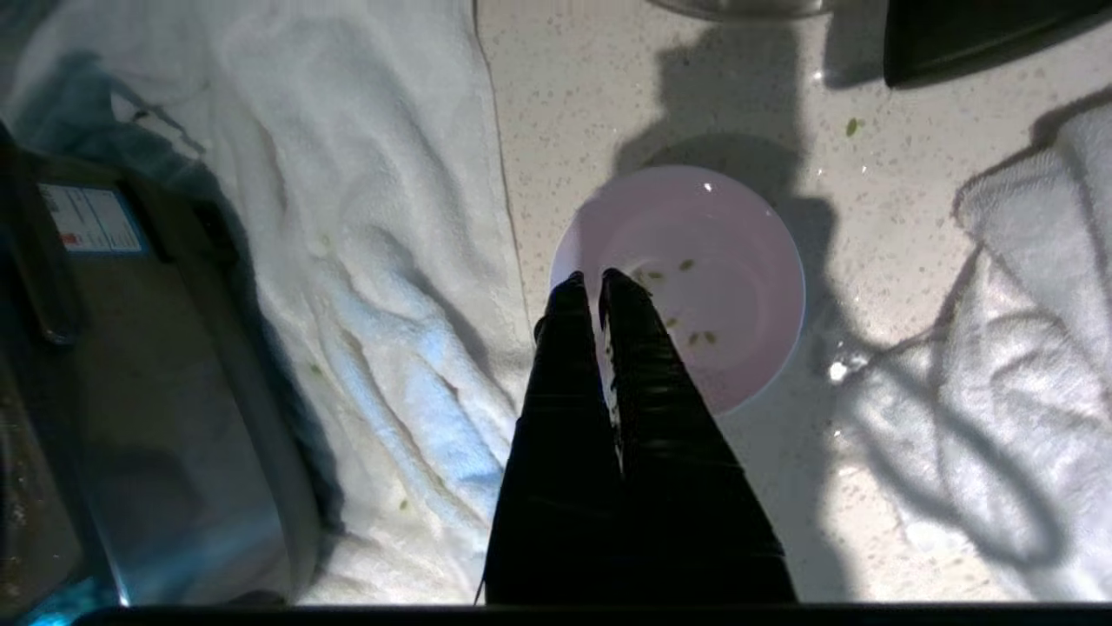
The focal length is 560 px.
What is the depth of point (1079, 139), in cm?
20.2
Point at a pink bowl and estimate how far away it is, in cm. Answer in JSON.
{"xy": [678, 227], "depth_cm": 27.1}
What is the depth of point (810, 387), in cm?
27.5
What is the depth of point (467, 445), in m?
0.330
